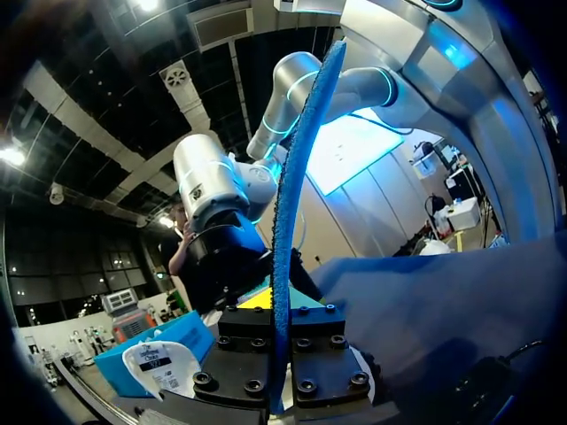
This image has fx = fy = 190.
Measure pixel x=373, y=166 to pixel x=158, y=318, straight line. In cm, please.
719 cm
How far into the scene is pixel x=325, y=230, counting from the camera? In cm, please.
214 cm
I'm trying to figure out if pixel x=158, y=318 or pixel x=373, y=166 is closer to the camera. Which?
pixel x=373, y=166
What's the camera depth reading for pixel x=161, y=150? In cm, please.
440 cm
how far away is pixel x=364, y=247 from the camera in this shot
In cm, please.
210 cm
